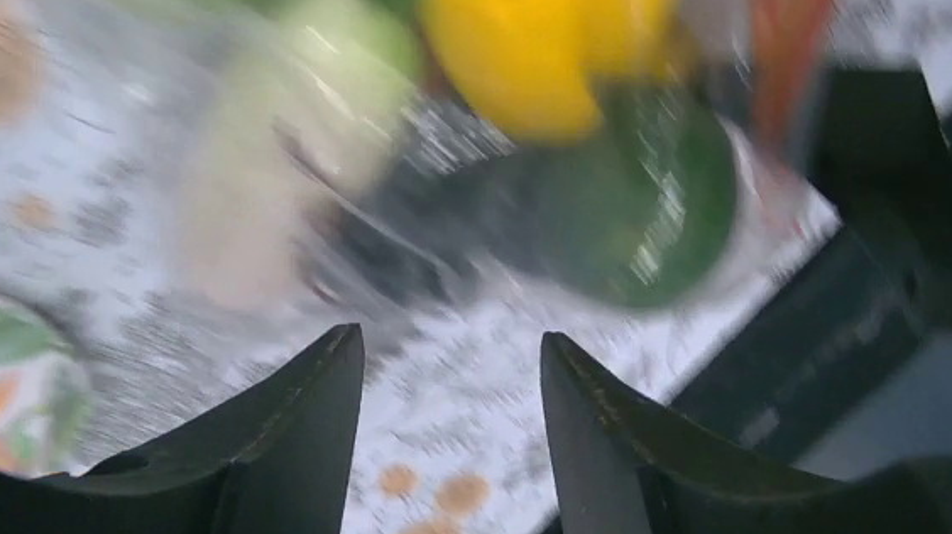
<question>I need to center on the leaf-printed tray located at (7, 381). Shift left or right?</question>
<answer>left</answer>
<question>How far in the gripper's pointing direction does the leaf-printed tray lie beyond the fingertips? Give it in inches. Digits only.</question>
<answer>1.8</answer>
